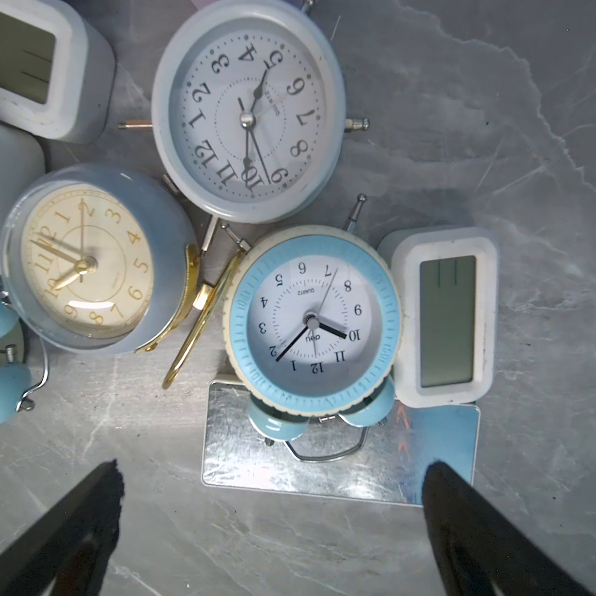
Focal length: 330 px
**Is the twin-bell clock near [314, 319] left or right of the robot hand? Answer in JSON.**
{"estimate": "right"}

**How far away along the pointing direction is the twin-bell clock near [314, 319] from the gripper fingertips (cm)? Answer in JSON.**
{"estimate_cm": 6.8}

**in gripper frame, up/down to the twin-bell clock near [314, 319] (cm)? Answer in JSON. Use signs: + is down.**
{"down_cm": -1.0}

